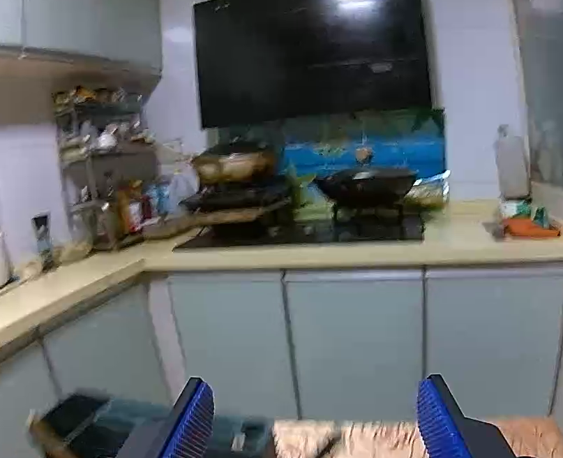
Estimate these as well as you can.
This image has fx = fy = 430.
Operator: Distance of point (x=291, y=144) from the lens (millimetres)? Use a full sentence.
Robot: From the lens, point (x=291, y=144) is about 1618 millimetres away.
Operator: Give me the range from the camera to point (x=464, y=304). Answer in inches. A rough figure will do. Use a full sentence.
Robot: Point (x=464, y=304) appears at a camera distance of 39 inches.
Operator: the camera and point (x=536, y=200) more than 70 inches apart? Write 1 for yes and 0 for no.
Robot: 0
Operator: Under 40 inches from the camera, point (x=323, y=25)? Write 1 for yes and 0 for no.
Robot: 0
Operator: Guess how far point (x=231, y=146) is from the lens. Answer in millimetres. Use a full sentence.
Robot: Point (x=231, y=146) is at a depth of 1372 millimetres.
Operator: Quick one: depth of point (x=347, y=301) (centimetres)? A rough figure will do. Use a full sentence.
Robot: Measured from the camera, point (x=347, y=301) is 108 centimetres away.
